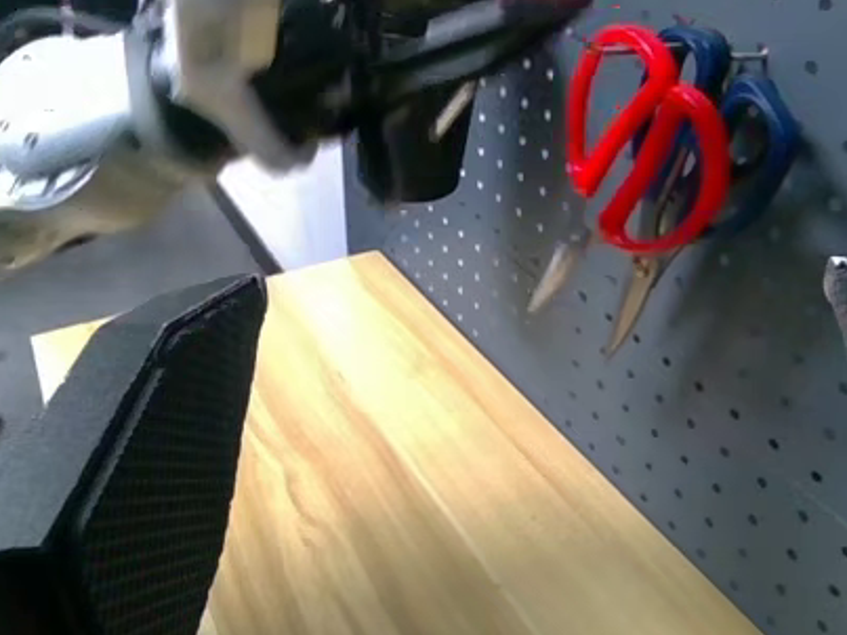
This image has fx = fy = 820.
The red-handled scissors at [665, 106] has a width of sixty-six millimetres.
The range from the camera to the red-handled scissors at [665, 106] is three hundred sixteen millimetres.
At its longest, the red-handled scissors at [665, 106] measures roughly ninety-three millimetres.
